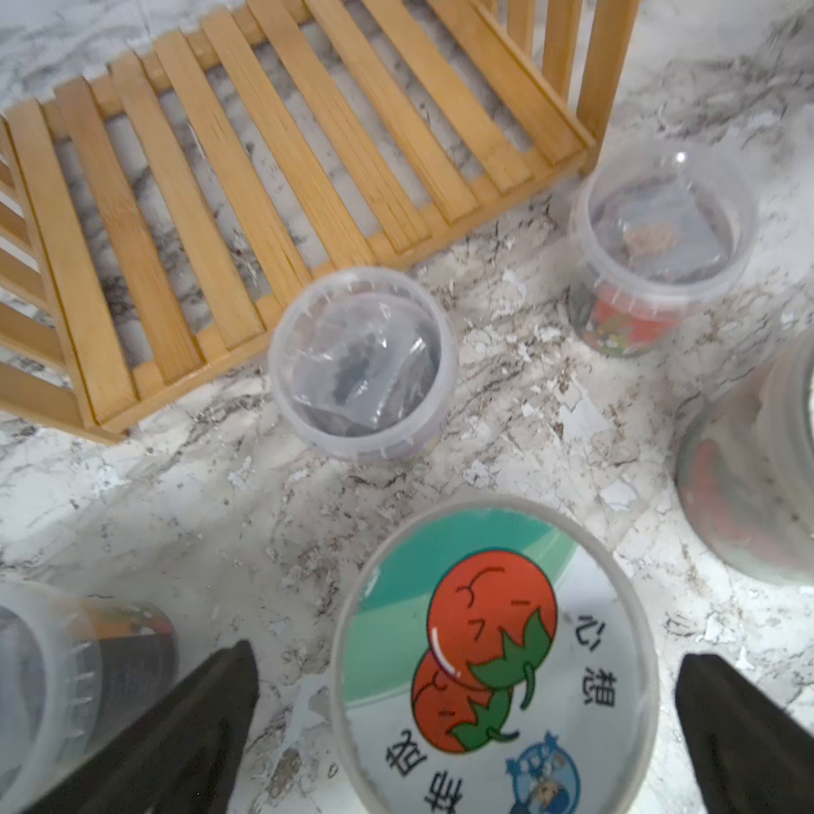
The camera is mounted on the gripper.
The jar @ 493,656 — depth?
11 cm

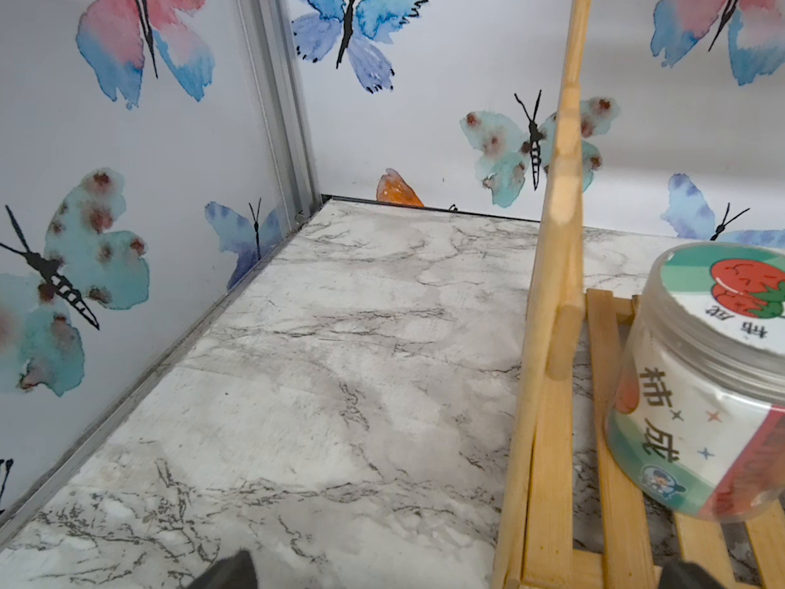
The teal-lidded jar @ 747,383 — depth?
15 cm

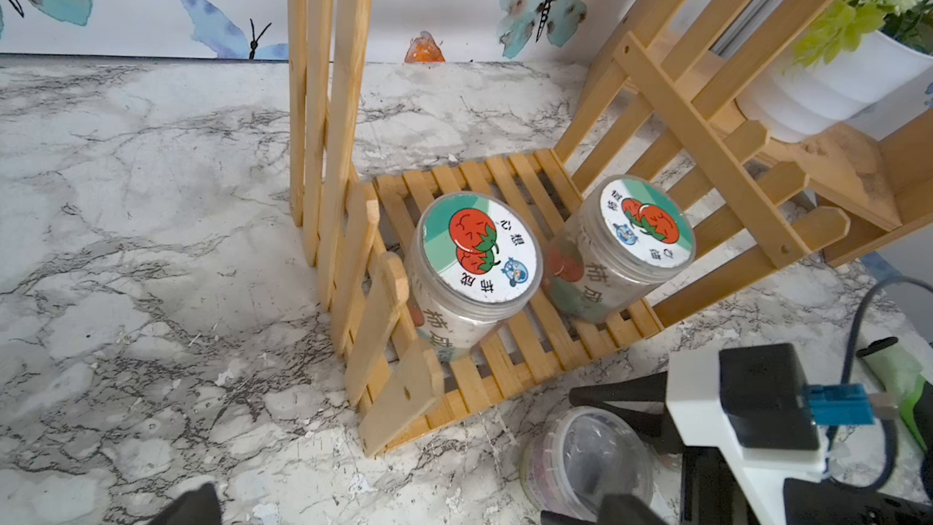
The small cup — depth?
26 cm

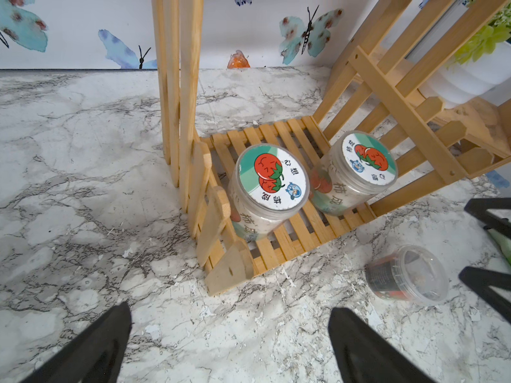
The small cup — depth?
26 cm

